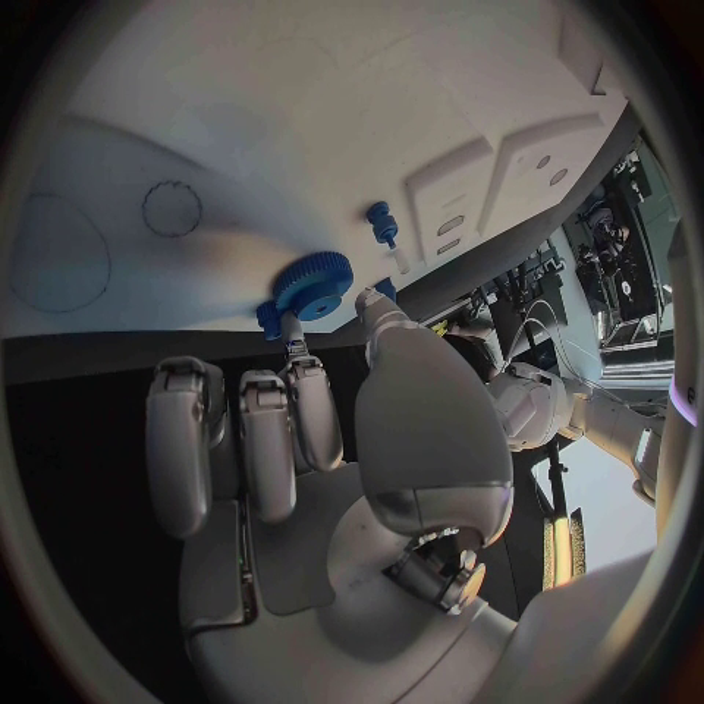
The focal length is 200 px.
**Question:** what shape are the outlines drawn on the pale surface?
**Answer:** roughly circular

**Question:** Could you estimate how far the gear at (310, 280) is from the camera, in meters? No need to be exact. Digits only.
**Answer:** 0.12

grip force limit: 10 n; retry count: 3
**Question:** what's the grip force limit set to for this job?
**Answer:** 10 n

**Question:** When you look at this photo, can you tell me which of the two, the small blue peg at (383, 220) or the spot at (349, 311), is positioned farther away from the camera that took it?
**Answer:** spot at (349, 311)

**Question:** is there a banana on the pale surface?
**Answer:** no, there isn't

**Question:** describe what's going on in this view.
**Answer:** a grey and white robot hand is reaching toward some blue parts, including a toothed wheel, at the edge of a pale surface. another robot arm and some dark equipment can be seen off to the right. the picture has a round fisheye look with dark corners.

